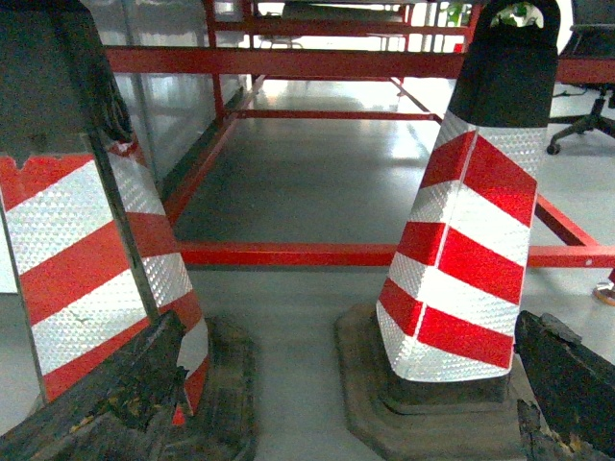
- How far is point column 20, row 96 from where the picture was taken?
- About 37.2 cm.
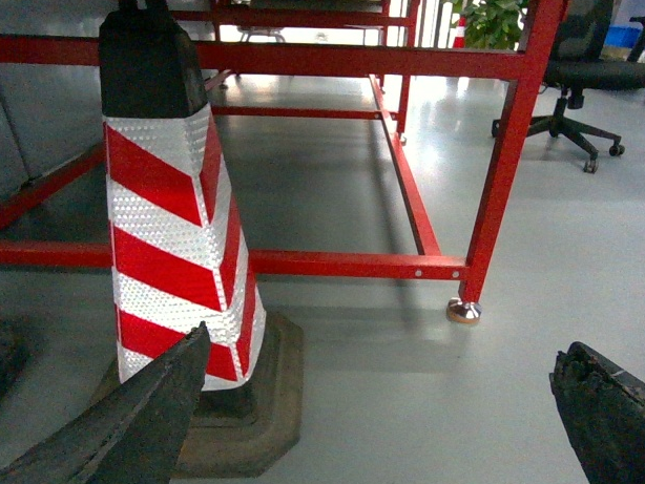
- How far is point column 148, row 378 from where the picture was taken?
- About 8.0 cm.
